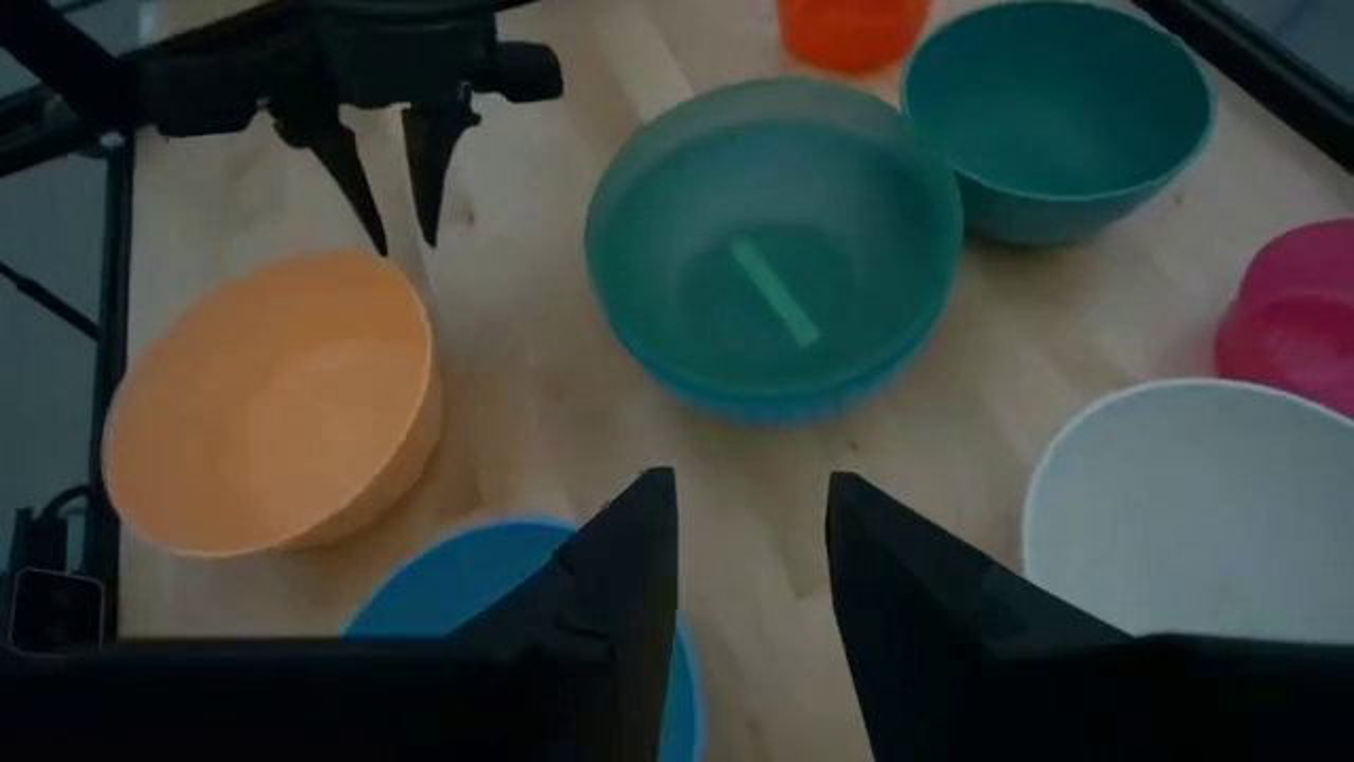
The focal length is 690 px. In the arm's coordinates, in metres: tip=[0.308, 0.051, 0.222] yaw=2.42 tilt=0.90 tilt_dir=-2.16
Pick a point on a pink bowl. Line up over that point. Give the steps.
Pink bowl: pixel (1285, 335)
Spot straight below the gripper: (791, 685)
Error right in the picture: about 0.260 m
Error up in the picture: about 0.159 m
Picture right, in the arm's axes = (cos(yaw), sin(yaw)) = (cos(2.42), sin(2.42)) = (-0.751, 0.661)
Picture up, in the arm's axes = (-sin(yaw), cos(yaw)) = (-0.661, -0.751)
Move = error right * picture right + error up * picture up = 0.260 * (-0.751, 0.661) + 0.159 * (-0.661, -0.751) = (-0.300, 0.052) m
Target = tip + move = (0.308, 0.051) + (-0.300, 0.052) = (0.008, 0.103) m
Length of the move = sqrt((-0.300)^2 + 0.052^2) = 0.304 m
Lined up before the move (within 0.02 m)? 0.304 >= 0.02, so no
